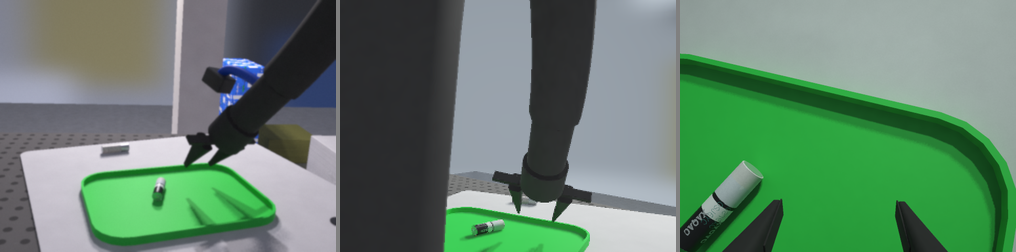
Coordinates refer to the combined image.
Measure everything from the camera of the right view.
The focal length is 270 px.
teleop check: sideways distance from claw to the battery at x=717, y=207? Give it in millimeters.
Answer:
Left: 61 millimeters.
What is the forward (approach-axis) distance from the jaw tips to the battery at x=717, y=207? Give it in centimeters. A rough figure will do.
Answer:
2 centimeters.
